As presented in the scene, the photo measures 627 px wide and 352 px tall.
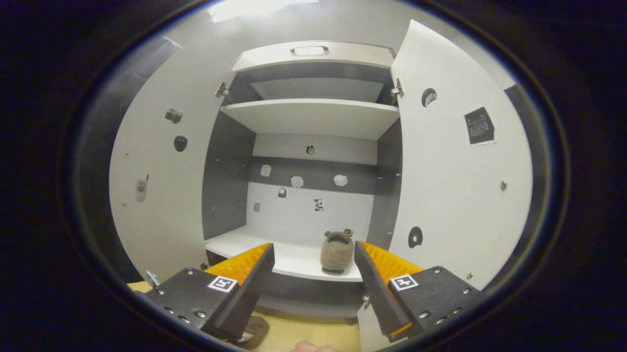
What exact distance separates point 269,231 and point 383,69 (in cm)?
76.0

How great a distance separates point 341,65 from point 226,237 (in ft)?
2.31

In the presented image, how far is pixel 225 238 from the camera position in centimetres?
41.7

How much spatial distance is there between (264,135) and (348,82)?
1.322ft

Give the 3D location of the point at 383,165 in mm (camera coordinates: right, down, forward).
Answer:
(220, -52, 462)

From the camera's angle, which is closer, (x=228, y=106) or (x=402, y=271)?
(x=402, y=271)

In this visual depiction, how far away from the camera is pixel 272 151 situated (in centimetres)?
60.1

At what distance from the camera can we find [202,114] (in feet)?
0.92

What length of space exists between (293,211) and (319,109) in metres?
0.41

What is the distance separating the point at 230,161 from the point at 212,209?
7.43 inches

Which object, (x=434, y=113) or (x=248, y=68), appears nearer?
(x=434, y=113)

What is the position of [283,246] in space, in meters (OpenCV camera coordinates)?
(-0.099, 0.243, 0.455)

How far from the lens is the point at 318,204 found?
572 mm

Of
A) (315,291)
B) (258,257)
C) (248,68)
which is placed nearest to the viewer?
(258,257)

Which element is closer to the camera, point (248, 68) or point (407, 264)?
point (407, 264)

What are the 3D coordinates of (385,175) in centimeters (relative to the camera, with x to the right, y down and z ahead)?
(21.4, -1.6, 43.6)

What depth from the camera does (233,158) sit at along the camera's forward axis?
1.580 ft

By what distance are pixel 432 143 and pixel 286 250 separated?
1.552 ft

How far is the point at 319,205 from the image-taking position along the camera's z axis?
0.57 m

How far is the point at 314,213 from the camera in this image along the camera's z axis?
22.55 inches

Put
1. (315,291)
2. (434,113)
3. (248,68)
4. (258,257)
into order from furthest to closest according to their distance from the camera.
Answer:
(315,291)
(248,68)
(434,113)
(258,257)

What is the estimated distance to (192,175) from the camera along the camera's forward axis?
0.29 metres

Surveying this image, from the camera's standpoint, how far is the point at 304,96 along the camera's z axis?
534 millimetres
